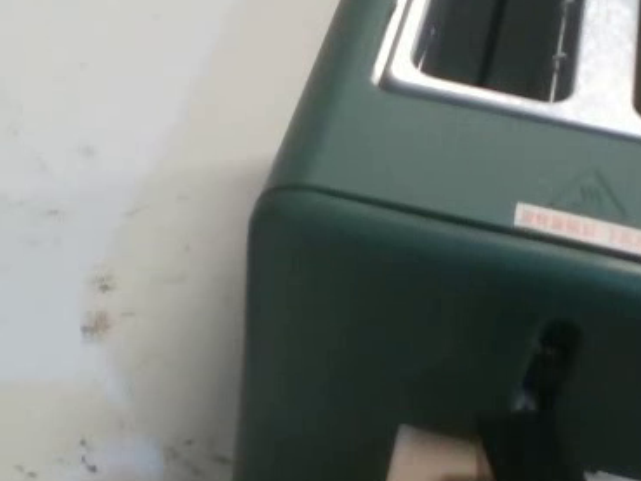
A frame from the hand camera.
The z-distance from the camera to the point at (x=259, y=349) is 223 mm.
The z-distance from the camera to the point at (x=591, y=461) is 225 mm.
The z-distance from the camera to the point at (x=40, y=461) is 329 mm.
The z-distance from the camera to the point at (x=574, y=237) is 195 mm.
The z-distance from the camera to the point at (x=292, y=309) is 211 mm.
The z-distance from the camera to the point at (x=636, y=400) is 209 mm.
